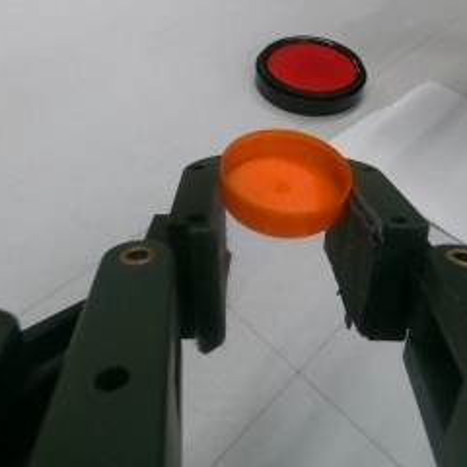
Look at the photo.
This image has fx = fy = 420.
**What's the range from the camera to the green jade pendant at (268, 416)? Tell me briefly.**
This photo doesn't show any green jade pendant.

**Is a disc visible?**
yes

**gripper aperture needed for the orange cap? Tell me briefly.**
3.2 centimetres, roughly.

